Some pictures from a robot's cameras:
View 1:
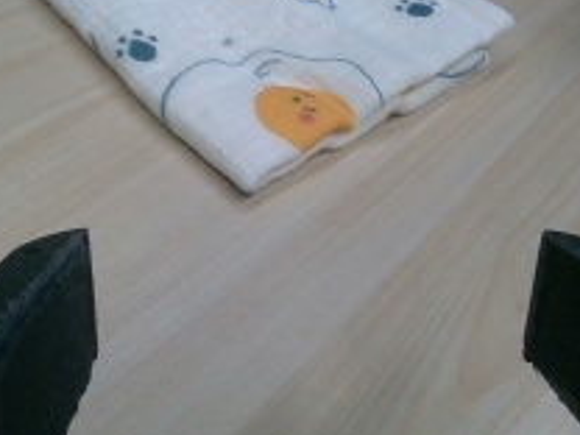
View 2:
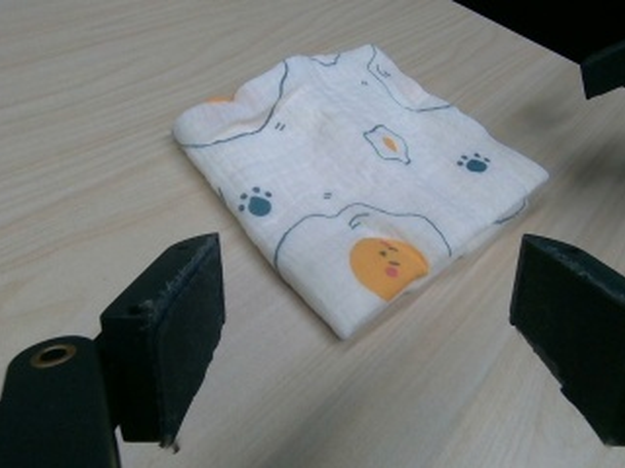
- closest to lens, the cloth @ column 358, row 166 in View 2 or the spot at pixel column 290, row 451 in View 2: spot at pixel column 290, row 451 in View 2
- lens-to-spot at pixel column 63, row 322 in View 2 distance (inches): 6
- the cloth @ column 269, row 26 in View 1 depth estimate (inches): 9
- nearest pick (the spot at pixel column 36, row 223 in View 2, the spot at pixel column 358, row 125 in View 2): spot at pixel column 36, row 223 in View 2
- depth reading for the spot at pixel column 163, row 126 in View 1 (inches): 8
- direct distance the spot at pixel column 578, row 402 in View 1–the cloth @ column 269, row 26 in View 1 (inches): 7
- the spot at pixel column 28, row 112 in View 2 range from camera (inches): 9
